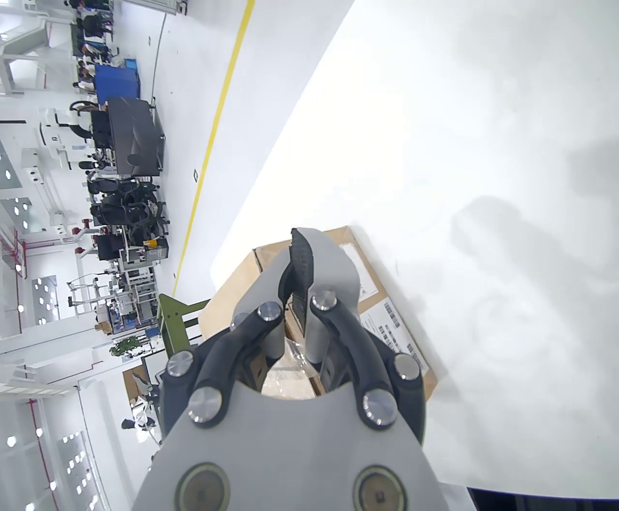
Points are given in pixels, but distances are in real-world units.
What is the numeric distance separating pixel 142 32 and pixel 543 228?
502.3 cm

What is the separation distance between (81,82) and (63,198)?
8.295 feet

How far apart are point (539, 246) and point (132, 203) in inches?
177.10

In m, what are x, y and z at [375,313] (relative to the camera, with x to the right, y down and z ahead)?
(0.082, 0.075, 0.246)

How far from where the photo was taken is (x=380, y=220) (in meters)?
0.30

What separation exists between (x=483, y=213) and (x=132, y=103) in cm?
435.0

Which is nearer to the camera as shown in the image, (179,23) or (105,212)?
(179,23)

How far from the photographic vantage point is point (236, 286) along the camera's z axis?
293 millimetres

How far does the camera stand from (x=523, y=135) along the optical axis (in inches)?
6.95

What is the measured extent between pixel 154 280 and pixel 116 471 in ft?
12.91

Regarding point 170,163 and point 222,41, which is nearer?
point 222,41

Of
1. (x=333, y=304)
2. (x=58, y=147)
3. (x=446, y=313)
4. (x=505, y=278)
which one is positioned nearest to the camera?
(x=333, y=304)

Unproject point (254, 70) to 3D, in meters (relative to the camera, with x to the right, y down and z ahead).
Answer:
(-0.301, -1.157, 1.485)

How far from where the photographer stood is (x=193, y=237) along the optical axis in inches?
123.78

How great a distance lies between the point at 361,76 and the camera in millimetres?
270

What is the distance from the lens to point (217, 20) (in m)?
1.69

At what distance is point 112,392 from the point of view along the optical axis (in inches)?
187.78

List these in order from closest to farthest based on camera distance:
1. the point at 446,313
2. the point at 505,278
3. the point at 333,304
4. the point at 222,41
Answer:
the point at 333,304
the point at 505,278
the point at 446,313
the point at 222,41

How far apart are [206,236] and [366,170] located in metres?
2.72

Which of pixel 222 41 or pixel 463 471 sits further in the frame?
pixel 222 41

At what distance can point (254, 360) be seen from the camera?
7.7cm

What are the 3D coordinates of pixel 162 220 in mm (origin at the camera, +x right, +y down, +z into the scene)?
(-2383, -411, 3933)

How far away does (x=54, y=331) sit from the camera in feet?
13.46
